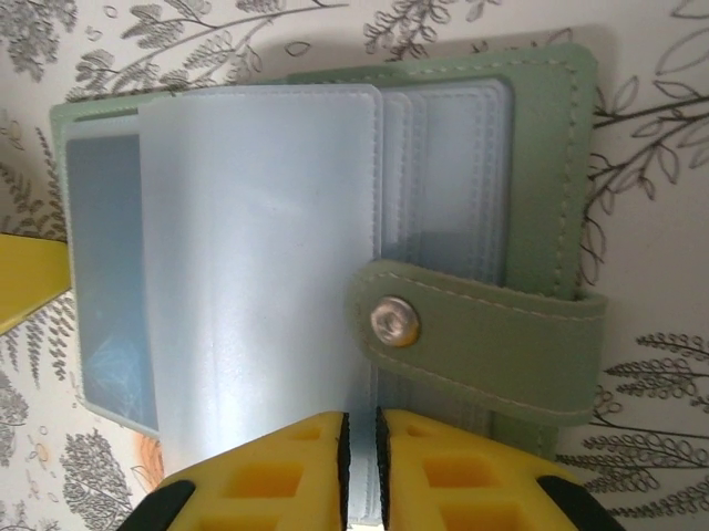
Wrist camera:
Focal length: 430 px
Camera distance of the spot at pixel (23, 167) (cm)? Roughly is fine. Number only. 16
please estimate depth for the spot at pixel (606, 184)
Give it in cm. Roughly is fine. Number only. 7
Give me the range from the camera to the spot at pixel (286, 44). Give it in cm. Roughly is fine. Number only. 10
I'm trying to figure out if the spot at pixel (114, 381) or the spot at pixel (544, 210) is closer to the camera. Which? spot at pixel (544, 210)
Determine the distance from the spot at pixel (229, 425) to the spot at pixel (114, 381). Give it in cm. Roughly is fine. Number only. 5
